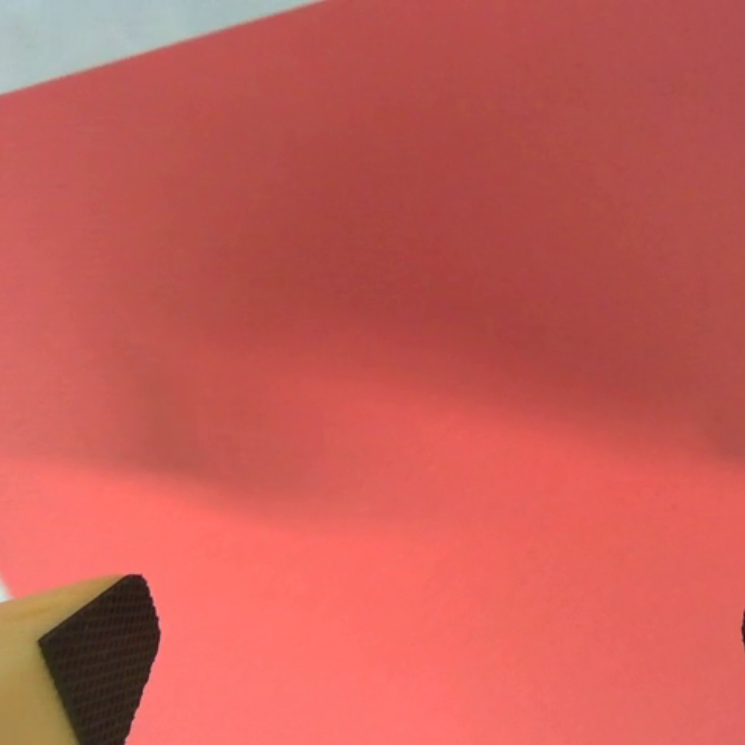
State the distance between the gripper fingertips and the red sheet at (452, 334).
[1] 9.6 cm
[2] 21.0 cm
[3] 4.4 cm
Answer:
[3]
